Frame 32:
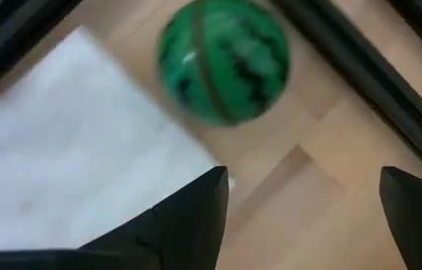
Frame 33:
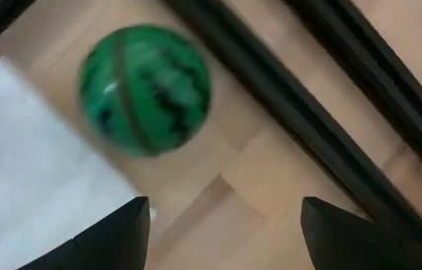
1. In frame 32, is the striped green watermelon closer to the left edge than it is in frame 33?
No
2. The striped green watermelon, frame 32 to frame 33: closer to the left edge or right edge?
Left edge
